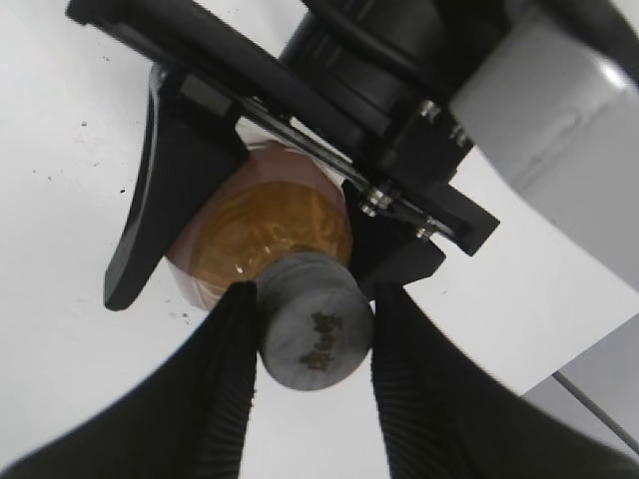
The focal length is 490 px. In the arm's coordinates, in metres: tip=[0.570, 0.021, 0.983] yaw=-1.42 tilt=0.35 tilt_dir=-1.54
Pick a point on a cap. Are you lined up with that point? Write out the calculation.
Cap: at (315, 334)
Spot straight below the gripper: (317, 323)
Offset right in the image ≈ -0.005 m
Offset up in the image ≈ 0.007 m, ignoring height (the point only appears below the landing spot because of the viewpoint)
Image right, in the arm's axes = (cos(yaw), sin(yaw)) = (cos(-1.42), sin(-1.42)) = (0.150, -0.989)
Image up, in the arm's axes = (-sin(yaw), cos(yaw)) = (0.989, 0.150)
Move = offset right × image right + offset up × image up = -0.005 × (0.150, -0.989) + 0.007 × (0.989, 0.150) = (0.006, 0.006) m
New position = tip + move = (0.570, 0.021) + (0.006, 0.006) = (0.576, 0.027) m
Length of the move = √(0.006² + 0.006²) = 0.008 m
Lined up (within 0.02 m)? 0.008 < 0.02, so yes
